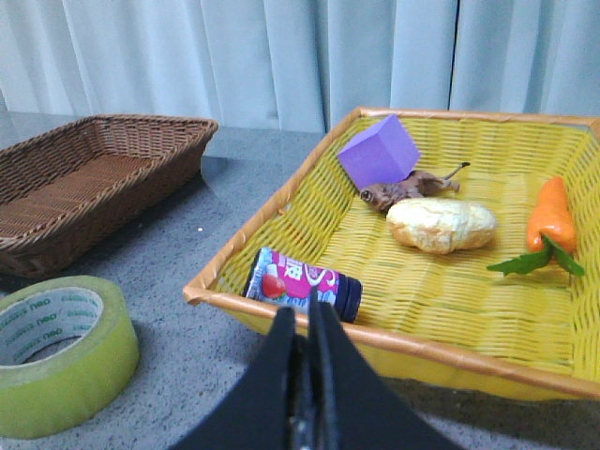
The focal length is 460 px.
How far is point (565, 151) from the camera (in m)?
0.525
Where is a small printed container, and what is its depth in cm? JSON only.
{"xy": [305, 284], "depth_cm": 32.3}
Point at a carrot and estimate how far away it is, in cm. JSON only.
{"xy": [550, 216], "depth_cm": 40.7}
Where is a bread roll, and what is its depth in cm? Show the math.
Position in the image: (441, 226)
Endpoints: (442, 199), (442, 254)
Size in the image = 254 - 199 = 55 px
Actual size ~ 4.9 cm
Distance from the camera = focal length * actual size / size in the image = 460 * 4.9 / 55 = 41.0 cm
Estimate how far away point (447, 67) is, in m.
0.657
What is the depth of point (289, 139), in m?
0.760
